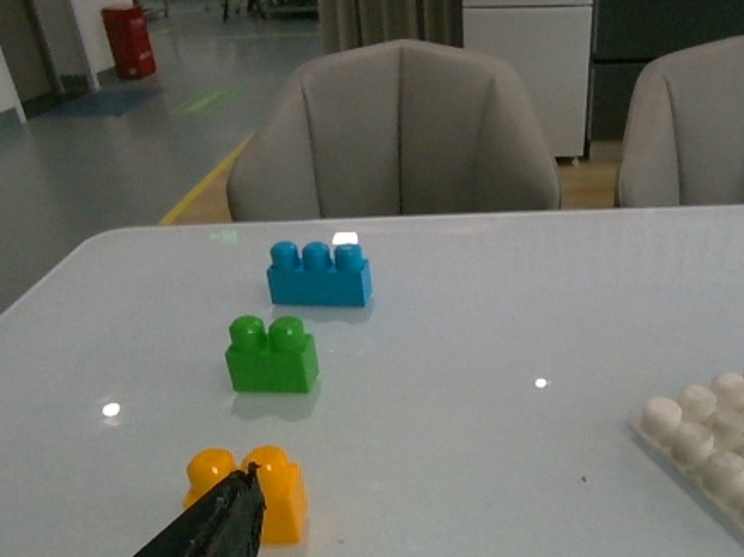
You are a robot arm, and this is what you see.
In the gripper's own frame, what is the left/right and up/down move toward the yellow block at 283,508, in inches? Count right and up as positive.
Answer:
(-4.4, -9.0)
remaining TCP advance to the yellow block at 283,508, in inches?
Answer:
8.4
